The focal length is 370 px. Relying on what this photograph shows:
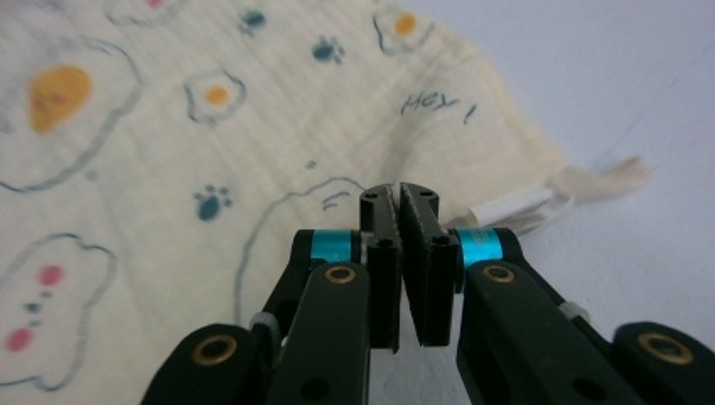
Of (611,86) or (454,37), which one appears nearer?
(611,86)

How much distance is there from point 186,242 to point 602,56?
0.18 metres

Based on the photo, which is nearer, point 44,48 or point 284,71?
point 284,71

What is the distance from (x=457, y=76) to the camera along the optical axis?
0.509ft

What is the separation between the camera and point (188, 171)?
154 millimetres

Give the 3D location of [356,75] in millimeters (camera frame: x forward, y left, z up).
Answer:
(164, 0, 57)

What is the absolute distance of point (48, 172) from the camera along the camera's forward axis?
0.16 m

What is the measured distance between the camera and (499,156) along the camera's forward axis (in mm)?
128

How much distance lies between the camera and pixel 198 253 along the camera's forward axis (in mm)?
138

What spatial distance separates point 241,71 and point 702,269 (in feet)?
0.63

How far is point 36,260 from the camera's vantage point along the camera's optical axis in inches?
5.73

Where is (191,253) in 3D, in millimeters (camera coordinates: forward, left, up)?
(138, 62, -20)

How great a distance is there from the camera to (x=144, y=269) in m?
0.14

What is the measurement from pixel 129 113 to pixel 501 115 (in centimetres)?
16.8

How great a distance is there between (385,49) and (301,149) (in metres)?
0.06

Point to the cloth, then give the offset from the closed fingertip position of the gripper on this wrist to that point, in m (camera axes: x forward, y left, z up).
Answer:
[169, 169], offset (0.043, 0.089, 0.020)

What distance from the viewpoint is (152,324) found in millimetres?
128

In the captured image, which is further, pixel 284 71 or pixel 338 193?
pixel 284 71

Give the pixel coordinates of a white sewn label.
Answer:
[540,203]
